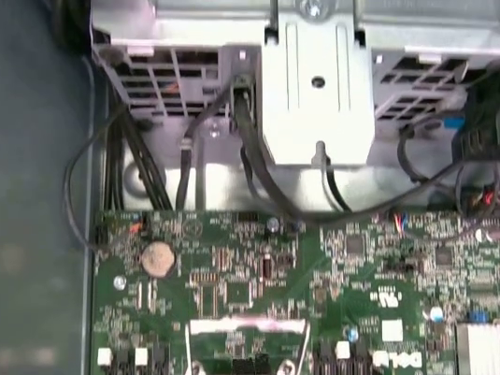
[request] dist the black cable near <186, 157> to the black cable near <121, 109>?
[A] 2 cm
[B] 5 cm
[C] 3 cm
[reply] [B]
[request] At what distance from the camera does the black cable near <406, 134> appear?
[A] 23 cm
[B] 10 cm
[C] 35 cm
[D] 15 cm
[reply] [A]
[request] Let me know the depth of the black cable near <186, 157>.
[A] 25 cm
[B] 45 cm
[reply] [A]
